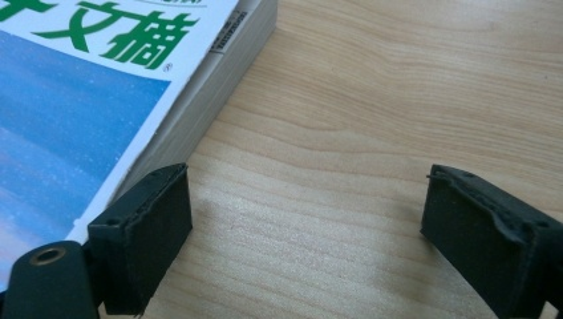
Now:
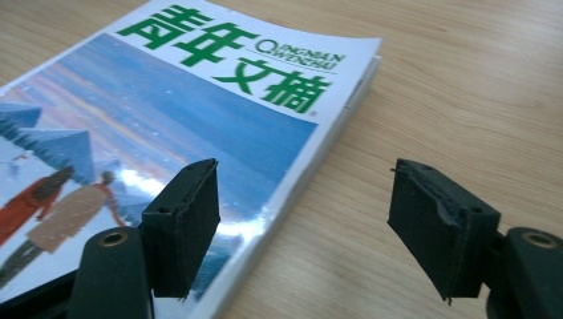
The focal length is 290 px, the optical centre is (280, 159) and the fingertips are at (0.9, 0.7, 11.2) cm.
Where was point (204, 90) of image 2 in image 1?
[18, 53]
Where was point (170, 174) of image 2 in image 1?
out of view
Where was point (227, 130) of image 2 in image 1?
[43, 108]
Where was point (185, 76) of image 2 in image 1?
out of view
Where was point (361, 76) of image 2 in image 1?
[240, 5]
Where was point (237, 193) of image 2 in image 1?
[40, 203]
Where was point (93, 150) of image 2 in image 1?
out of view
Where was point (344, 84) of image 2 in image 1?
[213, 19]
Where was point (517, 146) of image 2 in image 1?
[466, 83]
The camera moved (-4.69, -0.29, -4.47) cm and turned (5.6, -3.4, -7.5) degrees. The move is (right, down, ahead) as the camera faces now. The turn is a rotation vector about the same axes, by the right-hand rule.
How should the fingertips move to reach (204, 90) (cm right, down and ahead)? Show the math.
Match in image 1: (18, 53)
Lens distortion: small
Corrected for the turn = (18, 53) rotated by (-5.6, 3.4, 7.5) degrees = (68, 59)
Parallax in x = 68 - 204 = -136 px
Pixels from centre = 68 - 280 = -212 px
Depth = (focal length * move right - pixels from centre * move ahead) / parallax = (290 * (-4.69) - (-212) * (-4.47)) / (-136) = (-1360.1 - 947.64) / (-136) = -2307.74 / (-136) = 17.0 cm
Right of the camera = (x - centre x) * depth / focal length = (204 - 280) * 17.0 / 290 = -4.5 cm
Down from the camera = (y - centre y) * depth / focal length = (90 - 159) * 17.0 / 290 = -4.0 cm
From the fingertips = (right, down, depth) - fingertips = (-4.5, -4.0, 17.0) - (0.9, 0.7, 11.2) = (-5.4, -4.7, 5.8) cm
Between the fingers? no
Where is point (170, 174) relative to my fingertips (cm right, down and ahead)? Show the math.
Match in image 1: out of view, so can't triangulate
Estimated depth ≈ 13.6 cm
Right of the camera = (x - centre x) * depth / focal length = (170 - 280) * 13.6 / 290 = -5.2 cm
Down from the camera = (y - centre y) * depth / focal length = (174 - 159) * 13.6 / 290 = 0.7 cm
From the fingertips = (right, down, depth) - fingertips = (-5.2, 0.7, 13.6) - (0.9, 0.7, 11.2) = (-6.1, 0.0, 2.4) cm
Between the fingers? no
